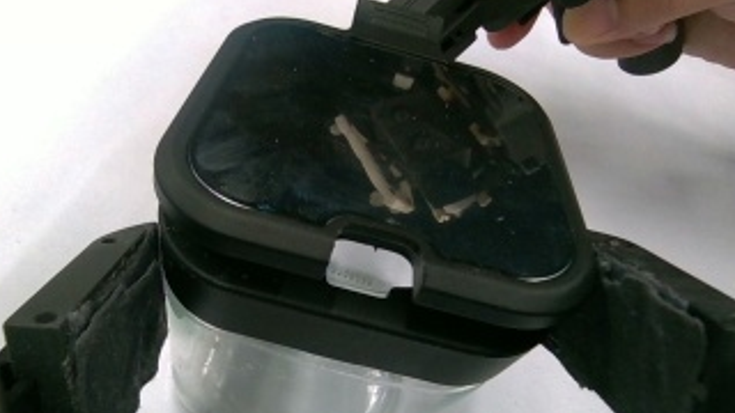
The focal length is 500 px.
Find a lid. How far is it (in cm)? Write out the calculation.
Pixel: (343, 141)
Edges: (179, 115), (581, 223)
Size in the image = sqrt((581 - 179)^2 + (223 - 115)^2) = 416 px
Real size ≈ 6.7 cm
Depth = focal length * real size / size in the image = 500 * 6.7 / 416 = 8.1 cm
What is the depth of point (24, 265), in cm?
16.5
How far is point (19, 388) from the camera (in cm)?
6.4
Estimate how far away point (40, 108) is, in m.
0.21
